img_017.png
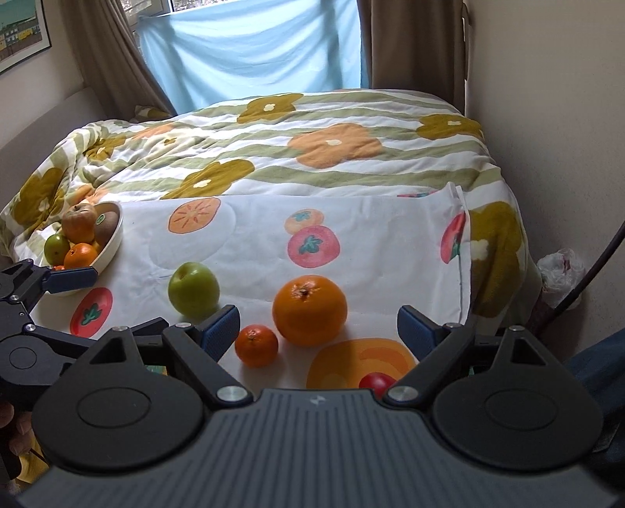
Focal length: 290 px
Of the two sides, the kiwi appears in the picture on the left.
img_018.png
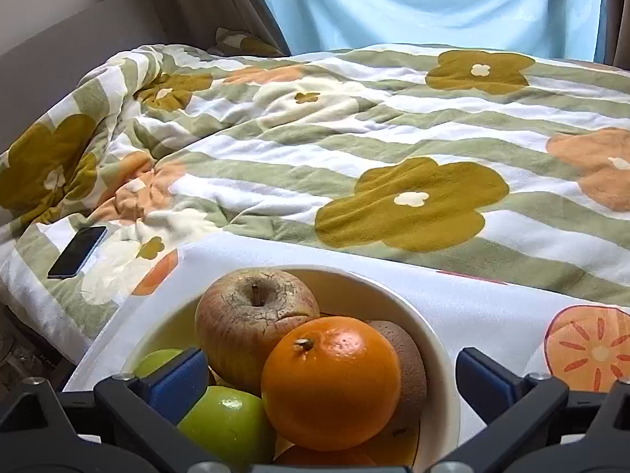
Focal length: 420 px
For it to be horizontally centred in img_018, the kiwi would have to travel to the left.
